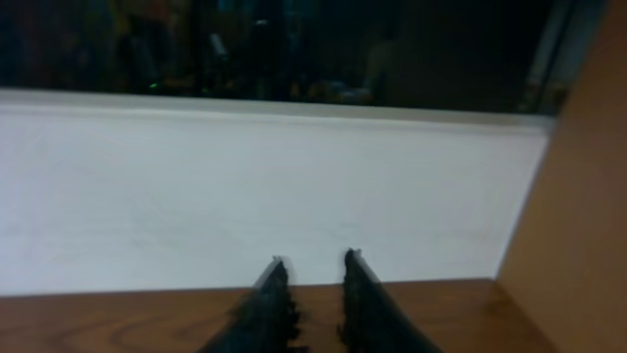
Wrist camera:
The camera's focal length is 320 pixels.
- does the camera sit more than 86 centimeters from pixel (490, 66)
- No
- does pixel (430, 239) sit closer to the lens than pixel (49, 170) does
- No
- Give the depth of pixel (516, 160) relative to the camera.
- 62.7 centimeters
